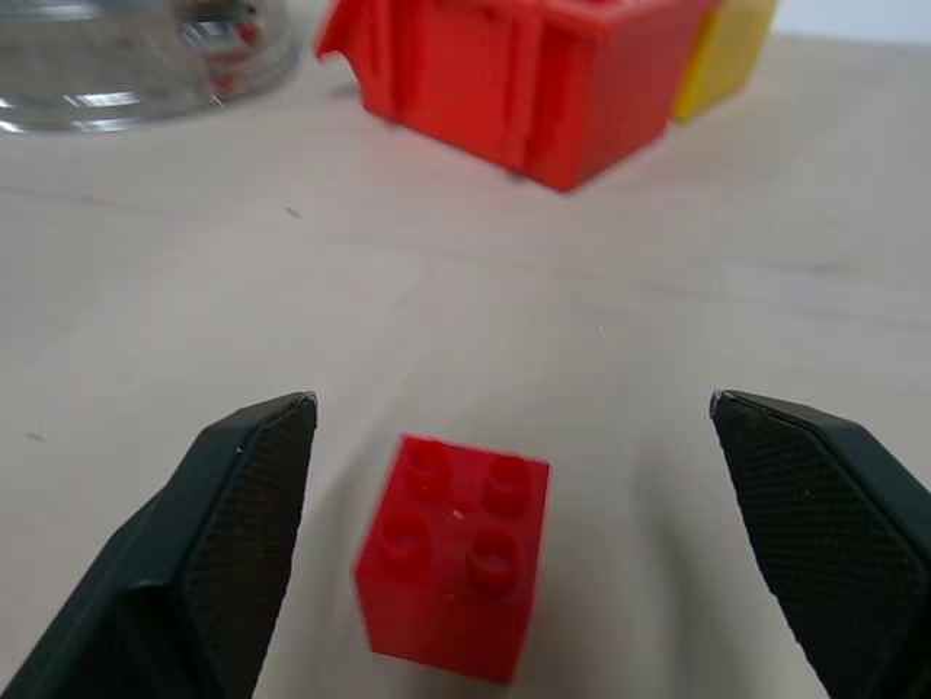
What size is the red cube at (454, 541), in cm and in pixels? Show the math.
Physical size ≈ 4.3 cm
Edge pixels: (424, 663), (478, 450)
Size in pixels = √((478 − 424)² + (663 − 450)²) = 220 px
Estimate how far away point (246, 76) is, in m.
0.328
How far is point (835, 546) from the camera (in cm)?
6.9
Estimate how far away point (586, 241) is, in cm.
22.4
